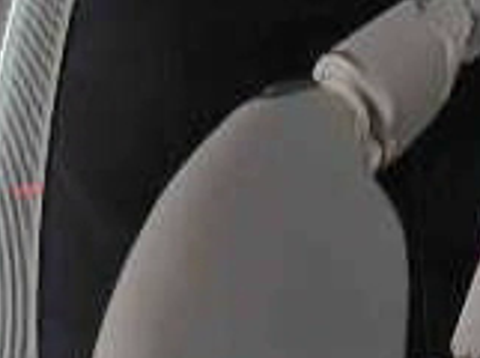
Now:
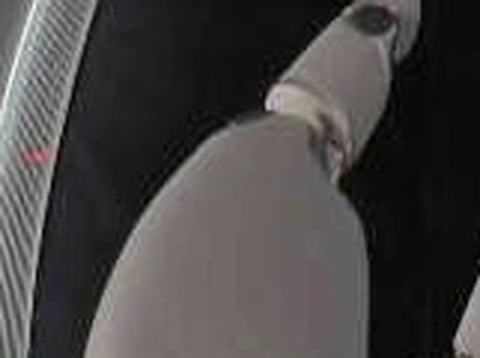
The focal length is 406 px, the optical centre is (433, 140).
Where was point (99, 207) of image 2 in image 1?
[92, 229]
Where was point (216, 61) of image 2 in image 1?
[191, 61]
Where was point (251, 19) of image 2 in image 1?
[222, 13]
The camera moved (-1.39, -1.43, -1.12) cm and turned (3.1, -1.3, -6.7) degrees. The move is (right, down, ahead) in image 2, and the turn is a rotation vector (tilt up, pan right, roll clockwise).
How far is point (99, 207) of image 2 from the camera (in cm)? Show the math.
Match in image 1: (92, 229)
Lens distortion: too large to triangulate
Estimated depth: about 95.9 cm
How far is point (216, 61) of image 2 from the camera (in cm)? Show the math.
Match in image 1: (191, 61)
Lens distortion: too large to triangulate
Estimated depth: about 88.2 cm
